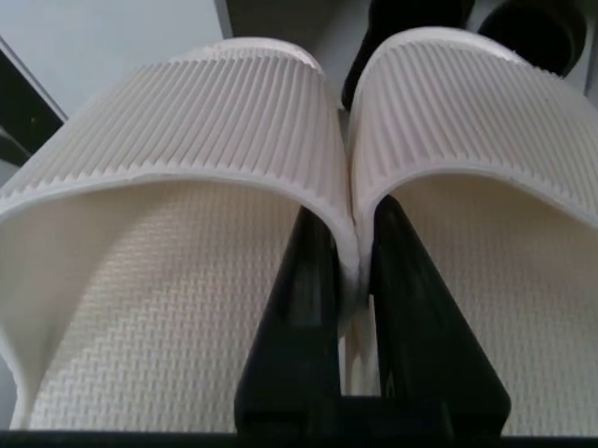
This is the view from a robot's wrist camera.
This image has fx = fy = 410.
Comparing pixel x=131, y=36 with pixel x=323, y=44, the nearer to the camera is pixel x=131, y=36.
The depth of pixel x=37, y=54 is three hundred seventy-five millimetres.
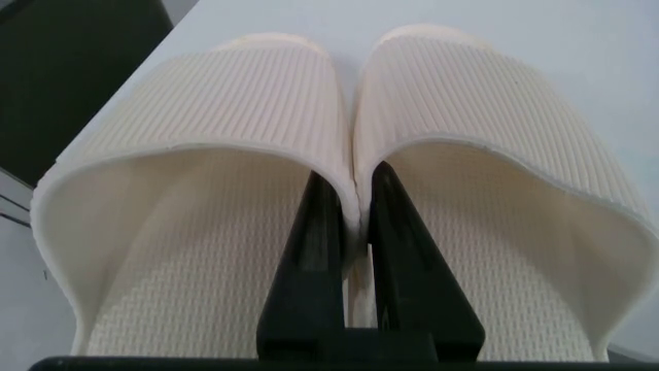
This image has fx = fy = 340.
The depth of pixel x=105, y=91 is four hundred ninety-four millimetres.
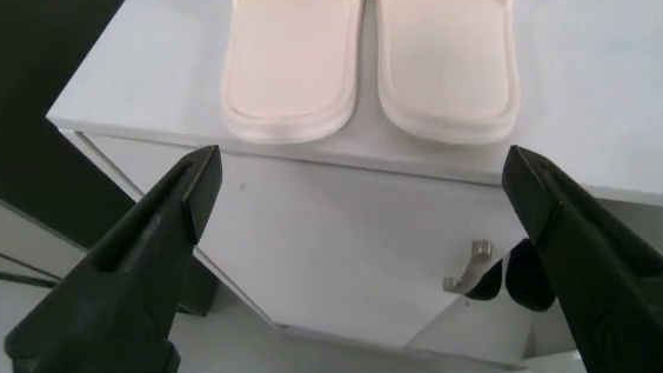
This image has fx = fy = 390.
The depth of the slippers seen at x=315, y=54 is two hundred ninety-two millimetres.
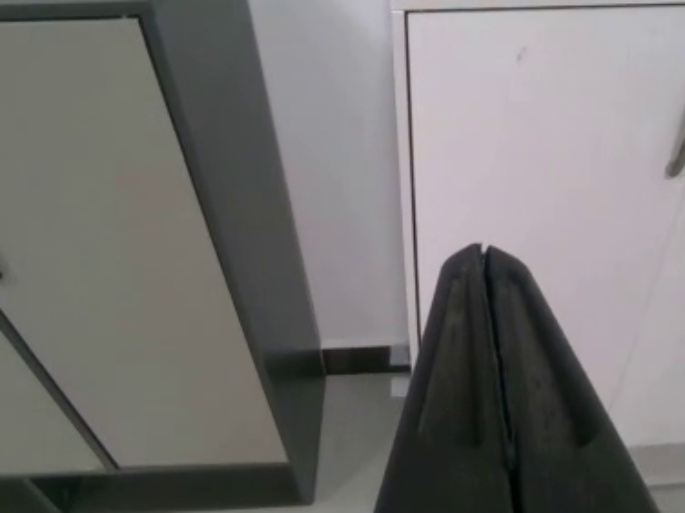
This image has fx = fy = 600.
The depth of pixel x=50, y=357 is seven hundred seventy-six millimetres.
